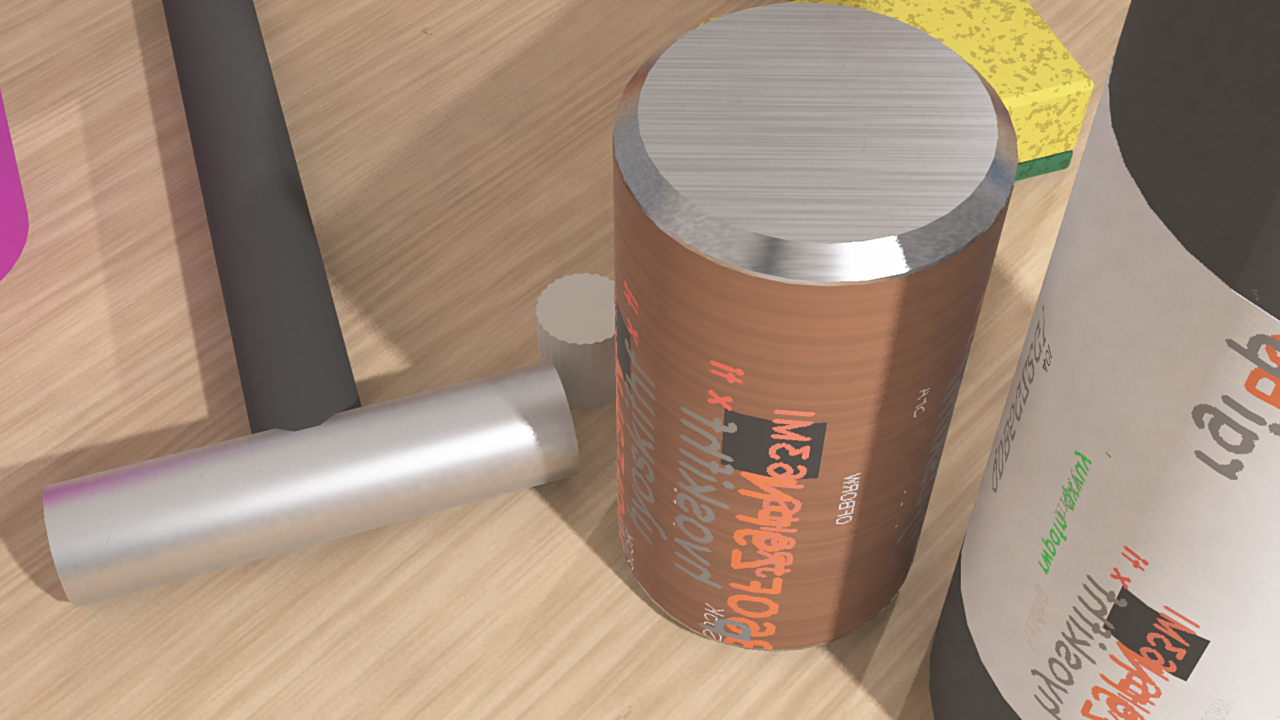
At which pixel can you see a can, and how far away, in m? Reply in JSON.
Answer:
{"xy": [795, 310], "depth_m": 0.233}

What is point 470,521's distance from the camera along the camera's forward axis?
0.34 meters

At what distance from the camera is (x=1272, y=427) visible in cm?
18.4

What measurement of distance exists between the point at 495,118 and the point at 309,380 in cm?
12.2

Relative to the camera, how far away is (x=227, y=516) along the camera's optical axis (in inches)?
12.38

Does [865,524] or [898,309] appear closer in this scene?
[898,309]

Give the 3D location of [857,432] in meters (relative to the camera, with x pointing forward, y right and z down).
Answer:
(0.258, 0.037, 0.012)

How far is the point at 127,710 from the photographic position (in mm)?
311

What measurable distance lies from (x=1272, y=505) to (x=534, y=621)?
0.563 feet

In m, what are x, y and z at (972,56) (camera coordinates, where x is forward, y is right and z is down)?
(0.396, 0.087, -0.079)

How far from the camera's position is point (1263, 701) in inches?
8.75

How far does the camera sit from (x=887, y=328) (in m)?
0.24

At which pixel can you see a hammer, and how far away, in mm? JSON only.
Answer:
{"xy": [288, 376], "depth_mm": 334}

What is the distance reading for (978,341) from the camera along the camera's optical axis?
37.4 cm

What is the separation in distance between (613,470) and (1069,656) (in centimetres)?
13.2

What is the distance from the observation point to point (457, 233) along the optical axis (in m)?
0.40

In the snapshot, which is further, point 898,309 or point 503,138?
point 503,138

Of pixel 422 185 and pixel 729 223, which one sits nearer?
pixel 729 223

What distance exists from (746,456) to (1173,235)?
99 mm
